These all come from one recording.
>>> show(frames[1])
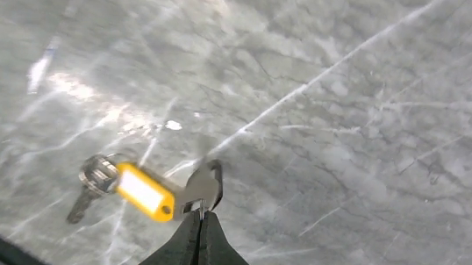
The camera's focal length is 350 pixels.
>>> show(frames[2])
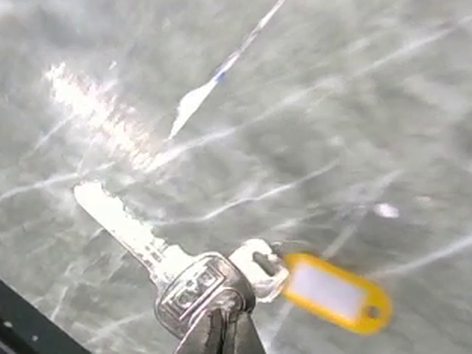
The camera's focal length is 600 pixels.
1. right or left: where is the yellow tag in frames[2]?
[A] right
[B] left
A
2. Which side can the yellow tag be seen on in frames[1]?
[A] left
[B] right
A
